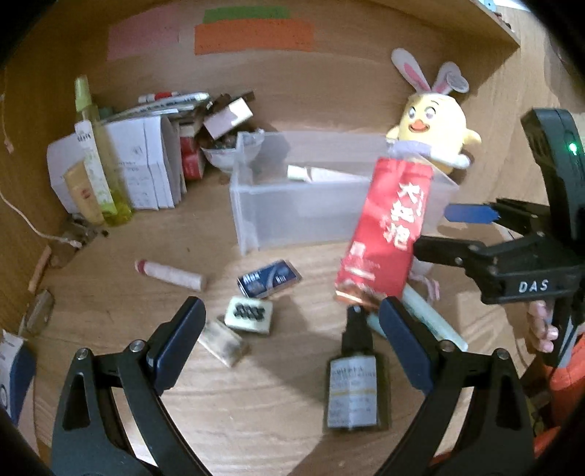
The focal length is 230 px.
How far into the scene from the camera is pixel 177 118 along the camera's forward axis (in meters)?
0.25

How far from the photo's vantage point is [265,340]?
0.526 feet

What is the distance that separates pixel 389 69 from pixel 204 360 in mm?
556

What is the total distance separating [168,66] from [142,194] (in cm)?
24.0

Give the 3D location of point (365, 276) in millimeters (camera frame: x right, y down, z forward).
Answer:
(57, 31, 166)

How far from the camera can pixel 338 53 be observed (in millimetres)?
314

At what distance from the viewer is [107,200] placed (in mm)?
225

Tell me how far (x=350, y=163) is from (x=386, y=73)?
241mm

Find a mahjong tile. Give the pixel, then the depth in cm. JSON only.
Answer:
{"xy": [249, 316], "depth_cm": 15.9}

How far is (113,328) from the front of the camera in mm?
147

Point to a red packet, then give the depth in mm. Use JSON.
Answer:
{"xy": [388, 230], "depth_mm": 170}

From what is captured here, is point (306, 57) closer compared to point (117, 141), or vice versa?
point (117, 141)

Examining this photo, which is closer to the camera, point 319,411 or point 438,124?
point 319,411

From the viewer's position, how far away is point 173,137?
0.25 m

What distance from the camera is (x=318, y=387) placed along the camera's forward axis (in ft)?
0.43

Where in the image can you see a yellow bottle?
(99, 161)

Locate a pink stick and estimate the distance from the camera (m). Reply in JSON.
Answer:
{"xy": [168, 274], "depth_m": 0.186}

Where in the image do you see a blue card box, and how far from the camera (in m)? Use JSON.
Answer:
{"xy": [269, 283], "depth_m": 0.193}

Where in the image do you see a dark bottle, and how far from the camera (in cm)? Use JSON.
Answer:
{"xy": [352, 392], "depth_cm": 10.0}

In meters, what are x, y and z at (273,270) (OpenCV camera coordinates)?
(-0.017, 0.031, 0.205)

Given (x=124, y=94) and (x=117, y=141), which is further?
(x=124, y=94)

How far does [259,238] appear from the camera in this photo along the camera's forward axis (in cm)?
21.9

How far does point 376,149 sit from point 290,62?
0.728 feet
